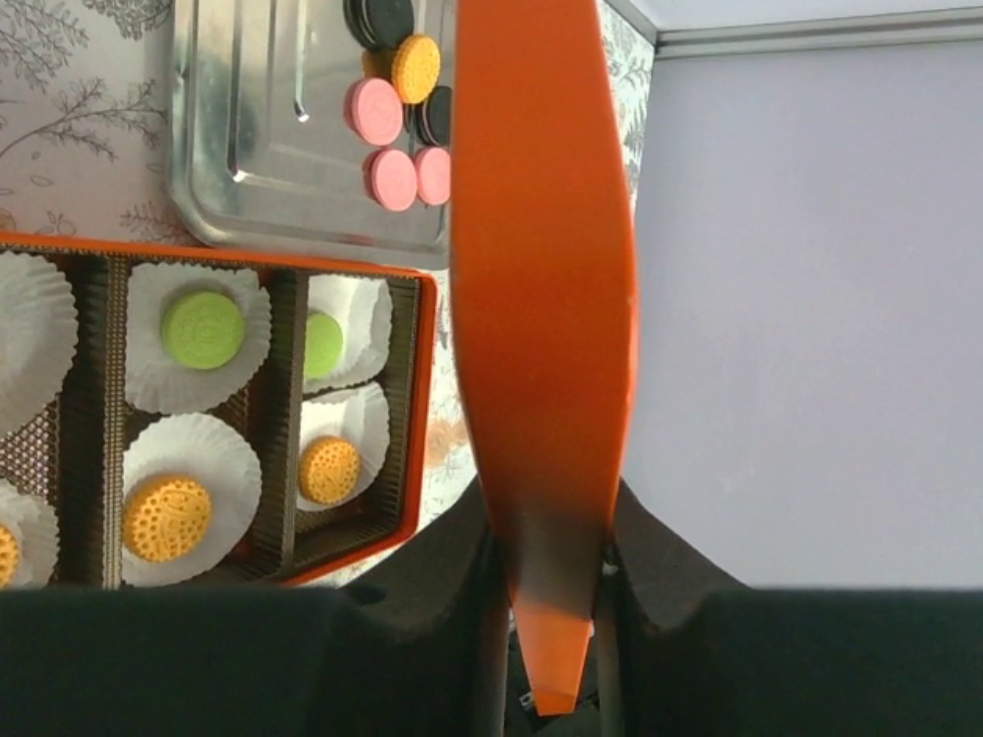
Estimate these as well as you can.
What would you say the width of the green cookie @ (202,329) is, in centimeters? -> About 4.4 cm.
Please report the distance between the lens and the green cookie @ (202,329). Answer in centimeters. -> That's 37.8 cm.
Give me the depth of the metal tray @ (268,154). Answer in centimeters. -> Roughly 41.4 cm.
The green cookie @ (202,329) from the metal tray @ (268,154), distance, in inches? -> Roughly 4.6 in.
